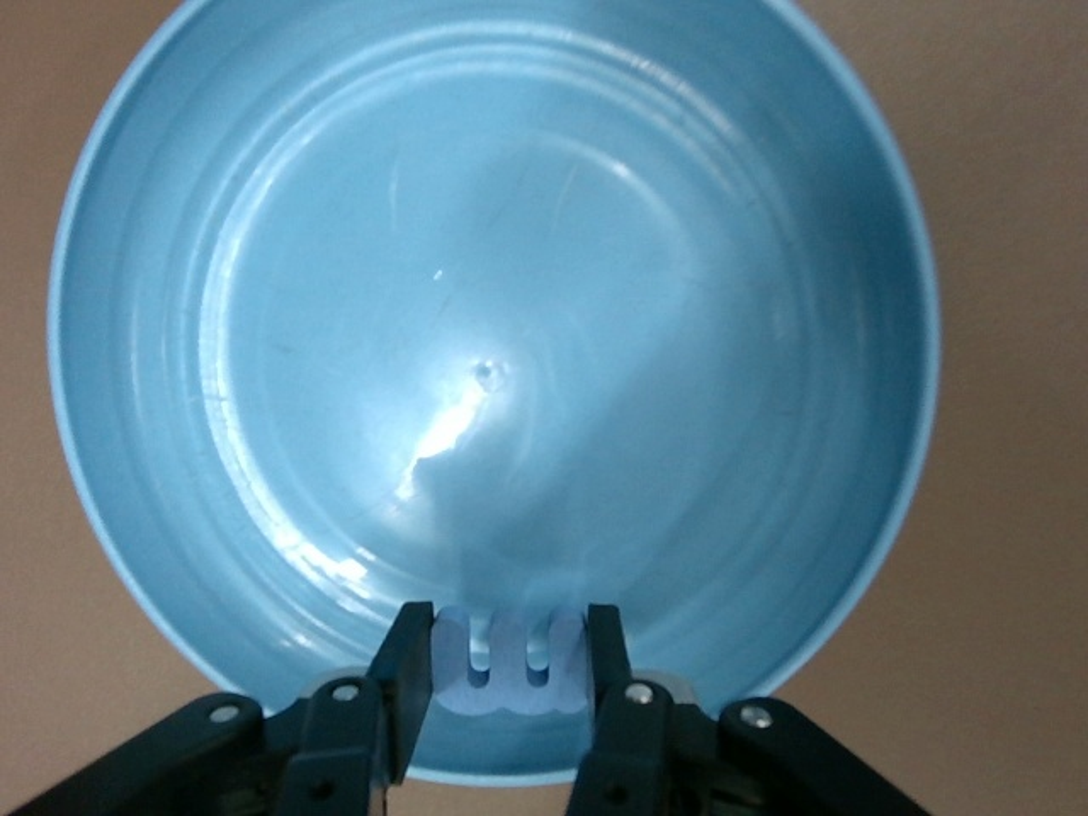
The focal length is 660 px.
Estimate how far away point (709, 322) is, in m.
0.161
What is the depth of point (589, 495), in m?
0.169
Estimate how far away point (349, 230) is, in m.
0.165
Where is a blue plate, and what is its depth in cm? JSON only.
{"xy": [492, 340], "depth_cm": 16.6}
